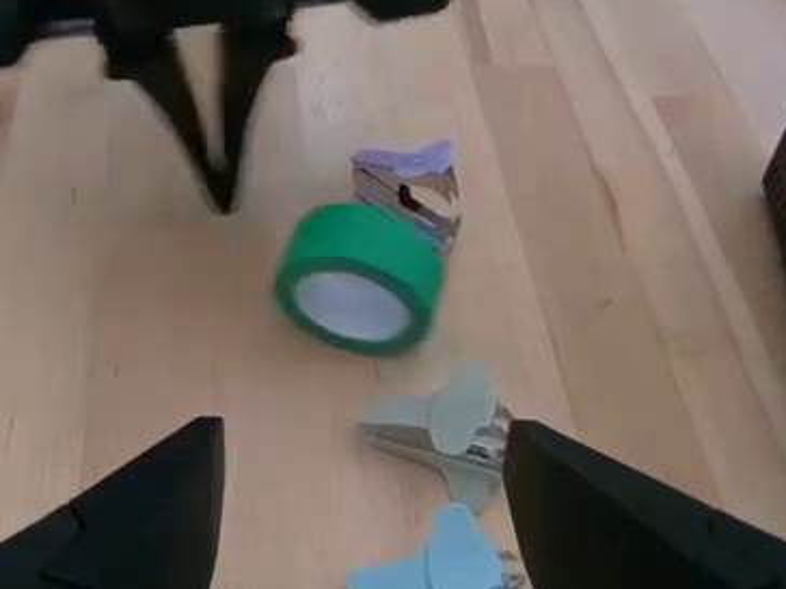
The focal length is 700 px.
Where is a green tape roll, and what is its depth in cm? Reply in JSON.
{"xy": [361, 272], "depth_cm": 24.8}
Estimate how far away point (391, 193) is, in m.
0.309
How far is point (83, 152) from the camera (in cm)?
33.1
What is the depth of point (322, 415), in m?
0.269
